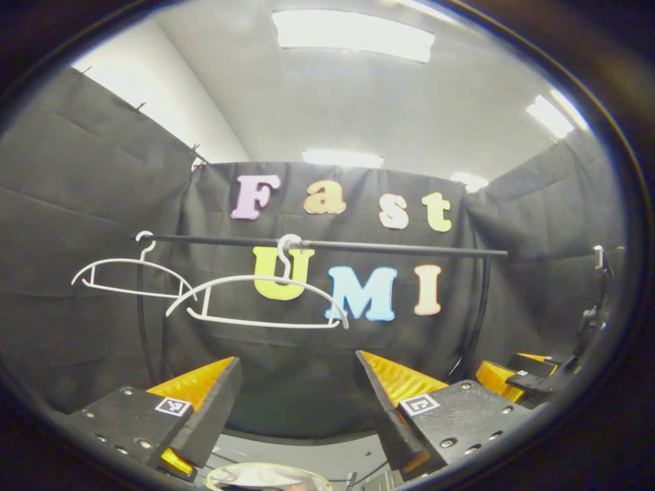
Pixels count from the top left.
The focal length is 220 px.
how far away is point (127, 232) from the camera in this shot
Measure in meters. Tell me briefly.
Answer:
From the lens, point (127, 232) is about 0.75 m away.
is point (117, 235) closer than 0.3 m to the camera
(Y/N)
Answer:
N
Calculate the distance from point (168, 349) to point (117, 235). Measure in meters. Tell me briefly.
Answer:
A straight line from point (168, 349) to point (117, 235) would be 0.82 m long.
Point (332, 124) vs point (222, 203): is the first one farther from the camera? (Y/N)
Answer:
Y
